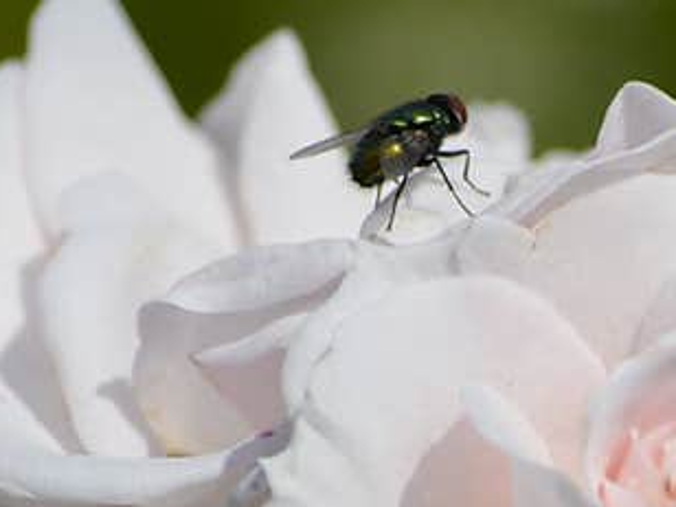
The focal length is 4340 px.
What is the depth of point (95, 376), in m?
0.267
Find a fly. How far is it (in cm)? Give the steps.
Position in the image: (402, 148)
Opposite edges: (290, 159), (466, 126)
Apparent span = sqrt((466 - 290)^2 + (159 - 126)^2) = 179 px
Physical span ≈ 1.2 cm
Distance from the camera = focal length * physical span / apparent span = 4340 * 1.2 / 179 = 29.1 cm
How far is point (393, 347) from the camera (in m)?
0.247
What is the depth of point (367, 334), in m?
0.246
